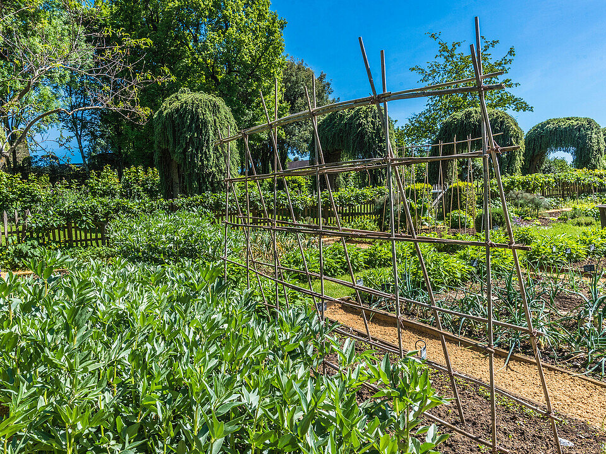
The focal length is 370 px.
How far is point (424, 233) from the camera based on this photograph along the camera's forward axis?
745cm

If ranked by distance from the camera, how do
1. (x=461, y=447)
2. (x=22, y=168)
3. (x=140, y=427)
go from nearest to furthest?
(x=140, y=427) < (x=461, y=447) < (x=22, y=168)

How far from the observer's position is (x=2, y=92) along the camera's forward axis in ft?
38.9

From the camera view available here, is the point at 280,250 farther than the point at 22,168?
No

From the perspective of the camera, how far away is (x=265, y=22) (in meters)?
20.5

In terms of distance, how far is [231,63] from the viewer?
20247mm

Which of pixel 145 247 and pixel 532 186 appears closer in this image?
pixel 145 247

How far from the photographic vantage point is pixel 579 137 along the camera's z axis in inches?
1180

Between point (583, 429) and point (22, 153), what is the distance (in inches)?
1306

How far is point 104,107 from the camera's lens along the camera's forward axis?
6058 millimetres

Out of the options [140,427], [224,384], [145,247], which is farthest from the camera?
[145,247]

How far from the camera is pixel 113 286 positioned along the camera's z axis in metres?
2.25

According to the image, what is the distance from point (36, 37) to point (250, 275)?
24.5 feet

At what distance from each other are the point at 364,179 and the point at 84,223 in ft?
39.8

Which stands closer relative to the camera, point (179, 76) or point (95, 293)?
point (95, 293)

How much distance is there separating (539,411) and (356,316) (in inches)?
107

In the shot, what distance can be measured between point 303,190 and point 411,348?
9.18m

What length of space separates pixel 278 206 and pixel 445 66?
51.3 feet

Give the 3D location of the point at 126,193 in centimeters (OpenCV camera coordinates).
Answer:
(-623, -118, 1347)

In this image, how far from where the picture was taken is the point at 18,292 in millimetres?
2293

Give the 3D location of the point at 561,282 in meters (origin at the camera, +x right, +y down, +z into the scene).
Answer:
(3.16, 0.68, 4.47)

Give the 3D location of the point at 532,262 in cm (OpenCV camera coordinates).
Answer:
(343, 53, 547)

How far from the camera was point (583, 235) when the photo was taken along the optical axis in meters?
6.60
